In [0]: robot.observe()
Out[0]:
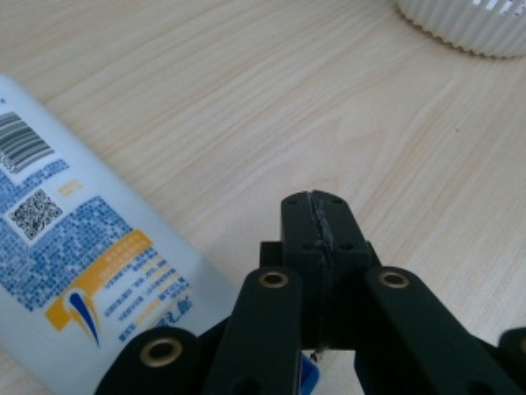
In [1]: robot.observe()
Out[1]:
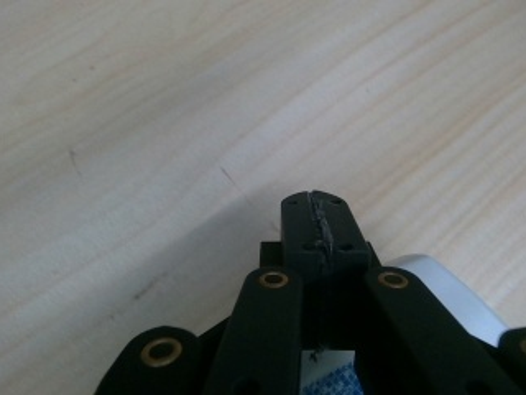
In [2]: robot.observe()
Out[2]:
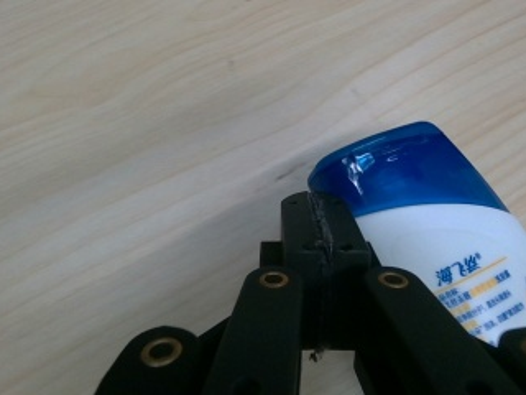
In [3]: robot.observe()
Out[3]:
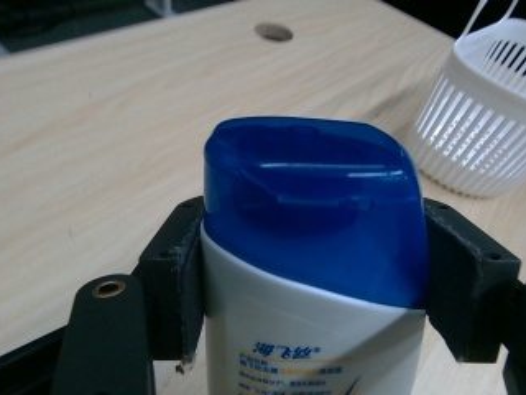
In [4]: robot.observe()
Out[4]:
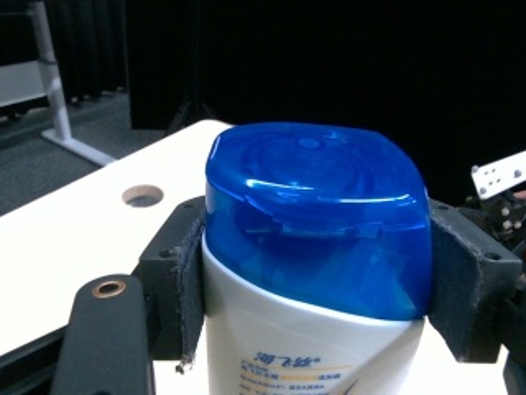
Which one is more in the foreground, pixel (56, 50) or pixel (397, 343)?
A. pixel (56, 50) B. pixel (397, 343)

B

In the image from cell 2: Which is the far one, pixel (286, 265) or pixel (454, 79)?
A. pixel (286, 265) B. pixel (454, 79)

B

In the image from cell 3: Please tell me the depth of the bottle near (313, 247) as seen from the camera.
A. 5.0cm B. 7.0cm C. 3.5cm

B

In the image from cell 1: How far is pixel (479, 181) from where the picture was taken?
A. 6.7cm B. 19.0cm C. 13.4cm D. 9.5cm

C

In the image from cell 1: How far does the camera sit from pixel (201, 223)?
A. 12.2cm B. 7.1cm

A

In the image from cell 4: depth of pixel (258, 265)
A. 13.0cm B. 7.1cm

B

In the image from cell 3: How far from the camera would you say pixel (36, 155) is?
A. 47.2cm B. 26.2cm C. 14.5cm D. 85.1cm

B

